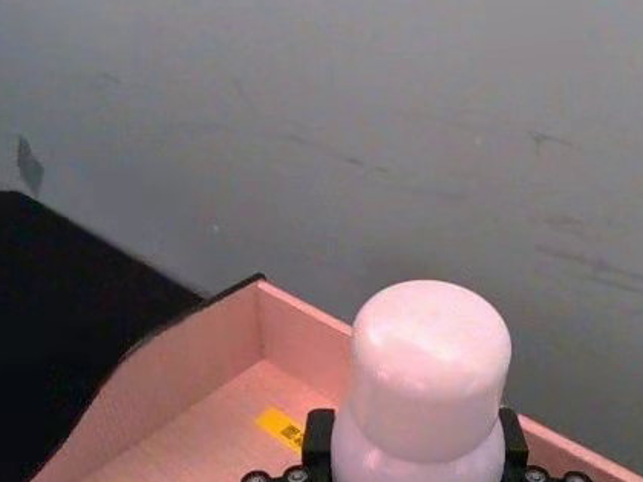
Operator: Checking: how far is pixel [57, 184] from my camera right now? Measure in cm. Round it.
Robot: 71 centimeters
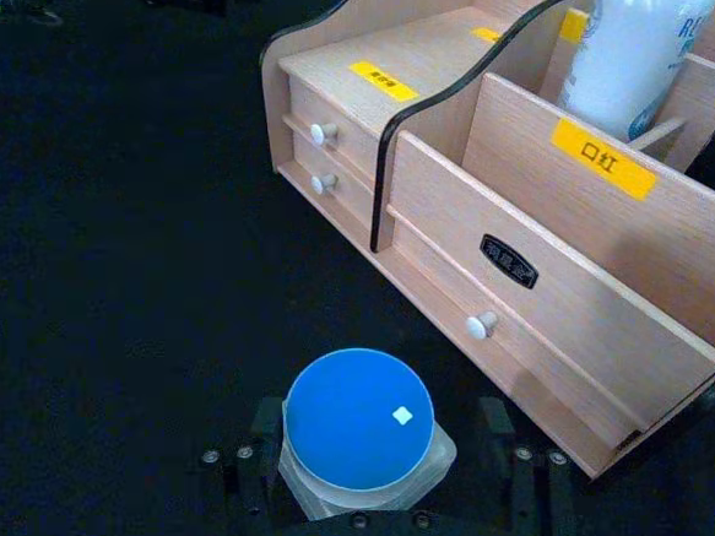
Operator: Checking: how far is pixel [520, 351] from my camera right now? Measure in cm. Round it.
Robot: 24 centimeters
